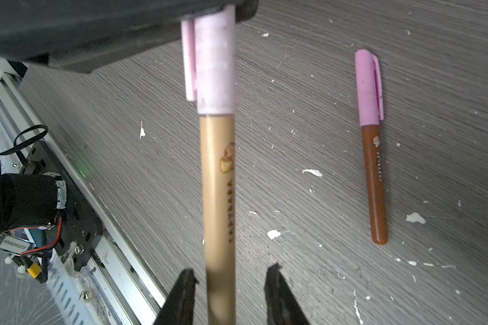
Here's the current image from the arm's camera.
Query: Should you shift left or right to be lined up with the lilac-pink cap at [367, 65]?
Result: right
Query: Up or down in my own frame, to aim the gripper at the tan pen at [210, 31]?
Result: up
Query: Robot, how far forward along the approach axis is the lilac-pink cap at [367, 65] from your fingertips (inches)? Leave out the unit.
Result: 5.6
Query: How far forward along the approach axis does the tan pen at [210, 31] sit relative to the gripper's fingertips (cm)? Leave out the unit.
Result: 2.4
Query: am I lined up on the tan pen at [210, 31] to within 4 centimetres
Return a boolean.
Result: false
